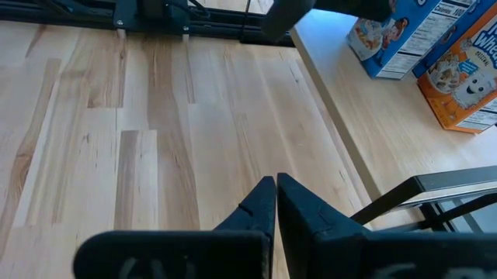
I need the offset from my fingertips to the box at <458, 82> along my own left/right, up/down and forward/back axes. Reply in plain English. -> Estimate: 185 millimetres to the right, 22 millimetres up and 147 millimetres forward.
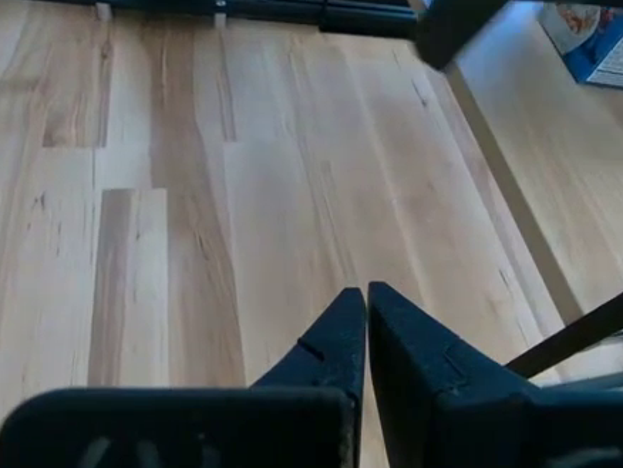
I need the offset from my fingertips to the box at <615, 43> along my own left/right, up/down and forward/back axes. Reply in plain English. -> Estimate: 149 millimetres to the right, 58 millimetres up and 174 millimetres forward.
